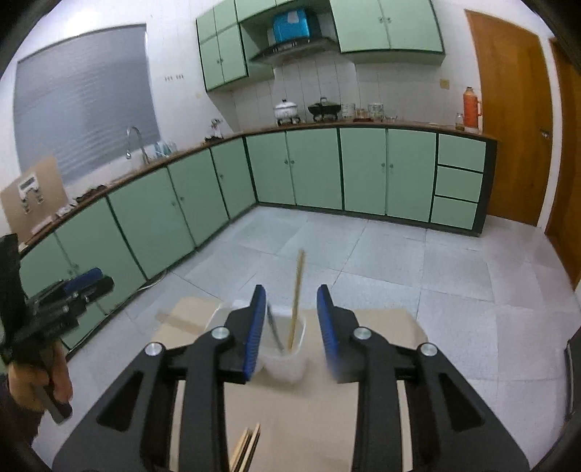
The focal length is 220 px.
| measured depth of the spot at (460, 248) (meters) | 1.25 |
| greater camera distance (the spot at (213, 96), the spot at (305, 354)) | spot at (213, 96) |
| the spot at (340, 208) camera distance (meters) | 1.86 |
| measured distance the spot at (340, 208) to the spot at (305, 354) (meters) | 1.60 |
